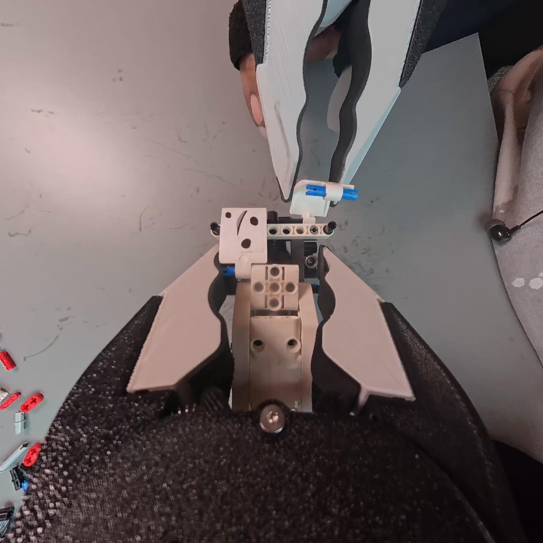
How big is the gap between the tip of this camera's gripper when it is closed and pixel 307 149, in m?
0.106

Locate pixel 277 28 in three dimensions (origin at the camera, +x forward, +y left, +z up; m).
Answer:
(0.100, -0.003, 0.107)

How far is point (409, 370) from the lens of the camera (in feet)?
0.218

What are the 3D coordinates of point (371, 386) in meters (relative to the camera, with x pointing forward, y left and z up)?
(0.062, -0.027, -0.031)

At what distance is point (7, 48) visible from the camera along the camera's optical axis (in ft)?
0.610

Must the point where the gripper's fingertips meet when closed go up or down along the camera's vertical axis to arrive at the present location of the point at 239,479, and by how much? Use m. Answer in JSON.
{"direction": "down", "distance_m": 0.054}

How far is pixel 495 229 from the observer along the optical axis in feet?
0.622

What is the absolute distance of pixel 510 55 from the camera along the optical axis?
0.276m

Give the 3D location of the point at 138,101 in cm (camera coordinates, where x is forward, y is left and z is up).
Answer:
(19.1, 11.1, 14.2)

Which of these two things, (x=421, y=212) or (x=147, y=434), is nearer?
(x=147, y=434)

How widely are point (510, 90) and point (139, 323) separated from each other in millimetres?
345

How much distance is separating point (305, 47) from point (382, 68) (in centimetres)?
3.9

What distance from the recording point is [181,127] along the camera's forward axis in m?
0.192

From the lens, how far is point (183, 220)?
0.191m

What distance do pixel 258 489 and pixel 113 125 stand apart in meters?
0.254

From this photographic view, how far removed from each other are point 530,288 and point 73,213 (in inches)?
15.00

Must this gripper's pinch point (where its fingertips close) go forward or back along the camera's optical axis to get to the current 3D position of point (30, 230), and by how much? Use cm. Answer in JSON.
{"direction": "forward", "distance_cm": 3.1}

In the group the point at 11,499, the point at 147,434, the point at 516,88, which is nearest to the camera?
the point at 147,434

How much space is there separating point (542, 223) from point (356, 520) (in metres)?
0.250

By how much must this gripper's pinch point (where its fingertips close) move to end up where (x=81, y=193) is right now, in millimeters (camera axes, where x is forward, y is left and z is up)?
(34, 156, 50)

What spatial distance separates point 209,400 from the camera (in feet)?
0.190

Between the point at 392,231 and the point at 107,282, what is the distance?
24.4 cm

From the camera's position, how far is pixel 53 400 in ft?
0.596

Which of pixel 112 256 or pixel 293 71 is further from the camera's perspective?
pixel 112 256

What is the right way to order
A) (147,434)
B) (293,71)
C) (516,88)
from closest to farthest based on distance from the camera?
(147,434) → (293,71) → (516,88)

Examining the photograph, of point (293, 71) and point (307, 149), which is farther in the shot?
point (307, 149)

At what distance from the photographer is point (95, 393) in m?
0.060
